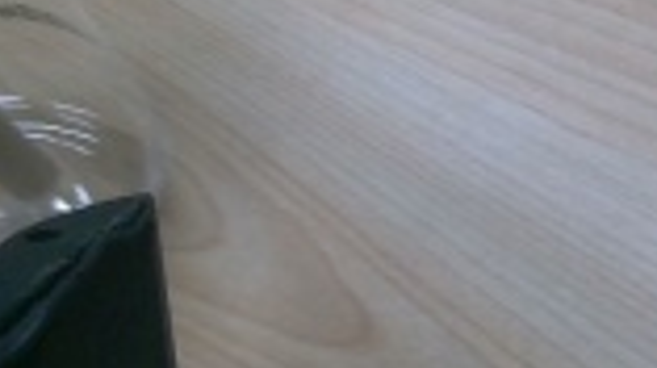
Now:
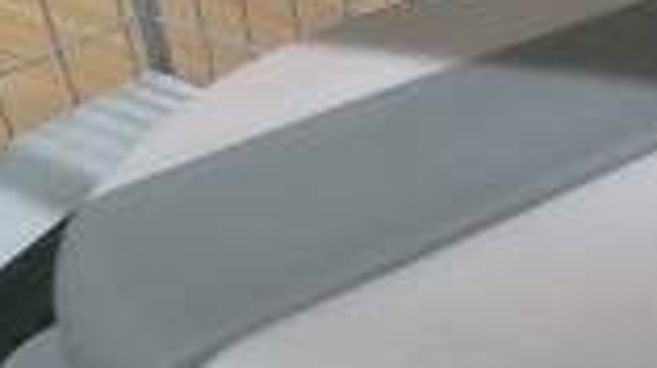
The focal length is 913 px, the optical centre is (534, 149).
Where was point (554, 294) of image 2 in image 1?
out of view
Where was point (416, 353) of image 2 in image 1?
out of view
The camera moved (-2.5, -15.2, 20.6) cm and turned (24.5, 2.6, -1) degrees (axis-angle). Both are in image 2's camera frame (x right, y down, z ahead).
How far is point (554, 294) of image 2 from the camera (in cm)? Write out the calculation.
Same point in image 1: out of view, so can't triangulate
Depth by eye: about 5.6 cm
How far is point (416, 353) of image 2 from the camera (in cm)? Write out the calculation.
Same point in image 1: out of view, so can't triangulate
Depth by eye: about 5.3 cm
